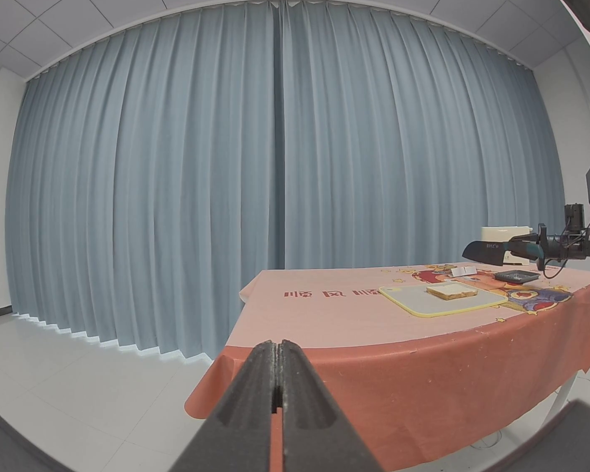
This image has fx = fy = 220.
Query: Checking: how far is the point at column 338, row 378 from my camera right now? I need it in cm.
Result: 22.3 cm.
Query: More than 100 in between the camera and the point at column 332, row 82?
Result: No.
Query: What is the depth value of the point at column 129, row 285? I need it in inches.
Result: 48.5 in.
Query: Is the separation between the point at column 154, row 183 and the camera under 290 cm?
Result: Yes.
